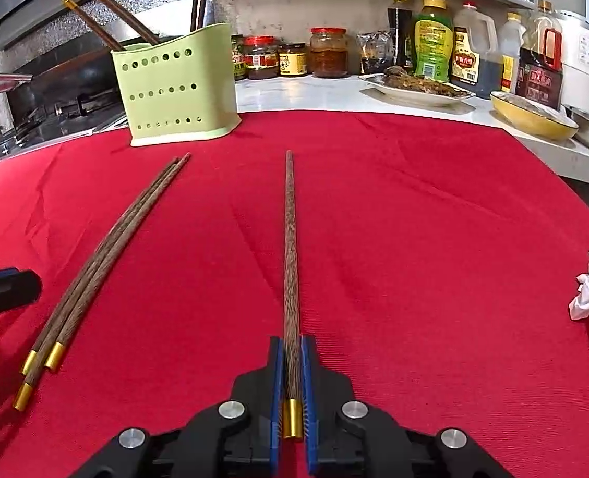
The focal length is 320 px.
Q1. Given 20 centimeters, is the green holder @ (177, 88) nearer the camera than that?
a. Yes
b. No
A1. b.

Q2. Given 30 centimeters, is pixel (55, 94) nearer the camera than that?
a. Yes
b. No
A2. b.

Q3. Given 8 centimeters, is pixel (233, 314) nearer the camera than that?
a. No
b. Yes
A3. a.

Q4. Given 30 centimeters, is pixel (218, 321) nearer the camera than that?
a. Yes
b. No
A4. a.

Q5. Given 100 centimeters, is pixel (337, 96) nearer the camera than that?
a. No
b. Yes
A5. b.

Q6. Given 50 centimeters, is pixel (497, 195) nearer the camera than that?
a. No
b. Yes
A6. b.

